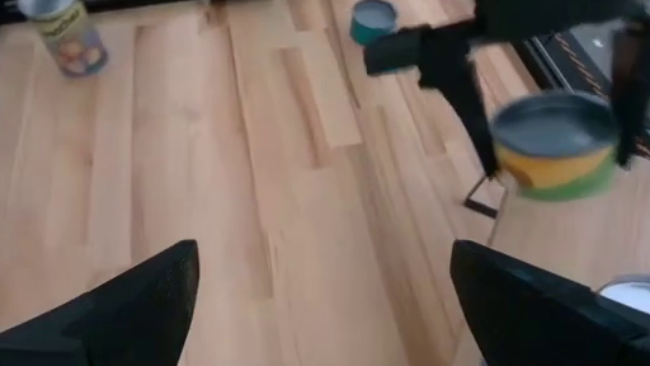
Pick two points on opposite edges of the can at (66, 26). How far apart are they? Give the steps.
Real size: about 6.2 cm
Edge pixels: (44, 41), (86, 13)
Size in the image = sqrt((86 - 44)^2 + (41 - 13)^2) = 50 px
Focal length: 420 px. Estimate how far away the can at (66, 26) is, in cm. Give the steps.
Depth = focal length * real size / size in the image = 420 * 6.2 / 50 = 52.1 cm
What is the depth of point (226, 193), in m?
0.467
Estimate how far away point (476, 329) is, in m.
0.097
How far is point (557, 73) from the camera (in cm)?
53.0
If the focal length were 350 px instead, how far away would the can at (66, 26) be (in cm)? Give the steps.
Depth = focal length * real size / size in the image = 350 * 6.2 / 50 = 43.4 cm
